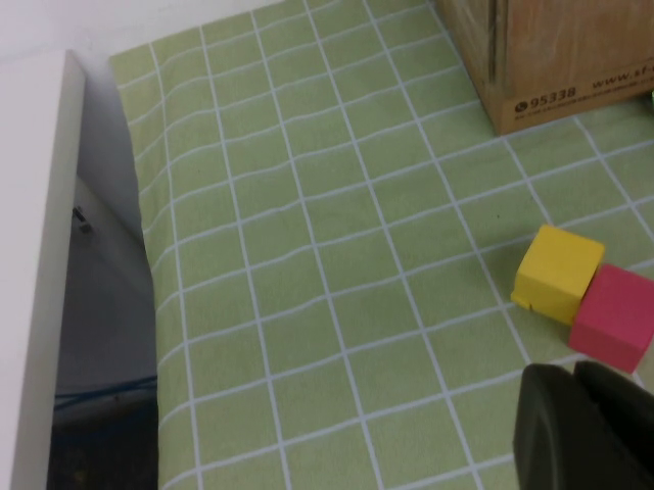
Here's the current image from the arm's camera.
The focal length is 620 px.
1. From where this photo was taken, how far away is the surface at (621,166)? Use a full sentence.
From where the picture was taken, the surface at (621,166) is about 0.401 m away.
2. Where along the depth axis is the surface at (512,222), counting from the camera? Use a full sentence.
Along the camera's viewing axis, the surface at (512,222) is 0.397 m out.
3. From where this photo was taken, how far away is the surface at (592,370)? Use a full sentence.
The surface at (592,370) lies at roughly 0.107 m from the camera.
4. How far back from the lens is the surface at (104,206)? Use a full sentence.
The surface at (104,206) appears at a camera distance of 0.688 m.
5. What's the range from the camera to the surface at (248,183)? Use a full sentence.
The image puts the surface at (248,183) at a depth of 0.461 m.
